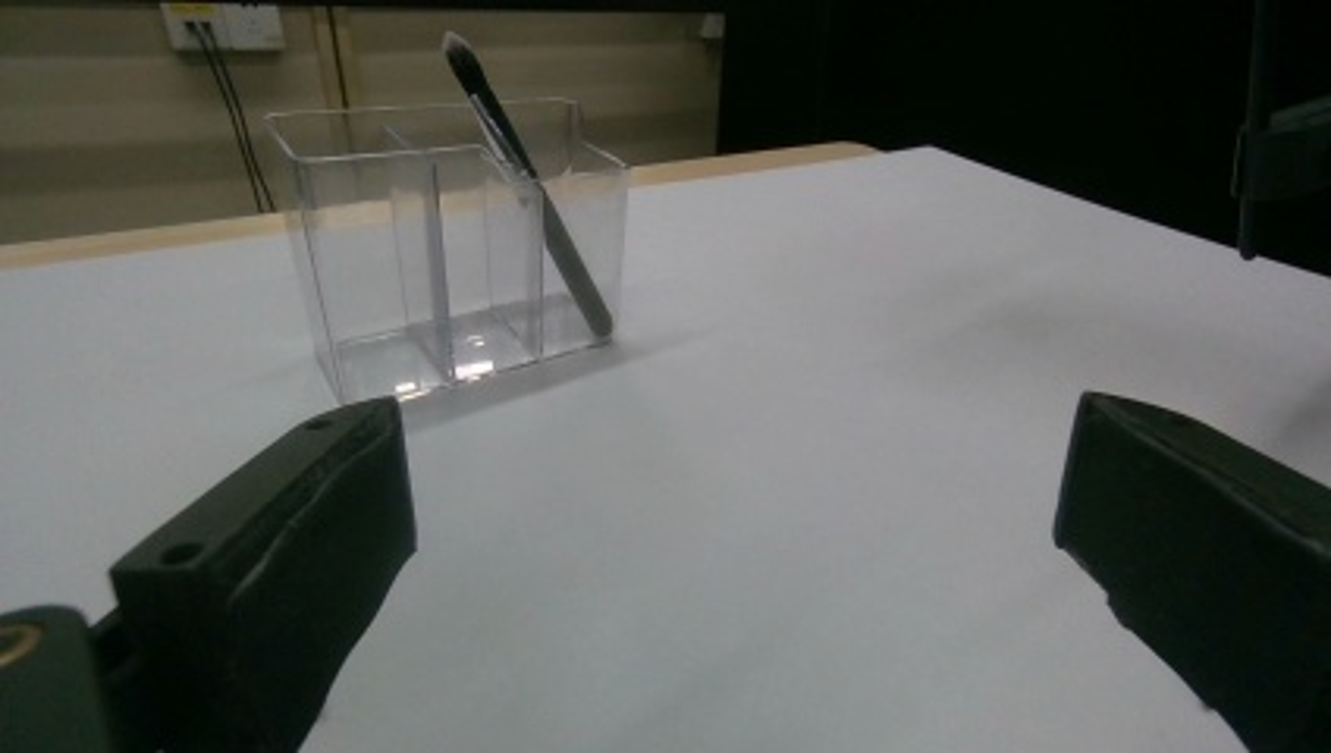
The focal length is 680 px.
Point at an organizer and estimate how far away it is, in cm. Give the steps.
Pixel: (441, 305)
Edges: (443, 104), (468, 379)
Span in pixels = √((468 - 443)² + (379 - 104)²) = 276 px
Physical span ≈ 11.5 cm
Distance from the camera = focal length · physical span / span in pixels = 680 · 11.5 / 276 = 28.3 cm
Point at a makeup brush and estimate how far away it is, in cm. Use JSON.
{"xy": [463, 64], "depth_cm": 27.3}
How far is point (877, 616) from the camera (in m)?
0.211
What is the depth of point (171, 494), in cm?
22.6
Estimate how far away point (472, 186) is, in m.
0.247
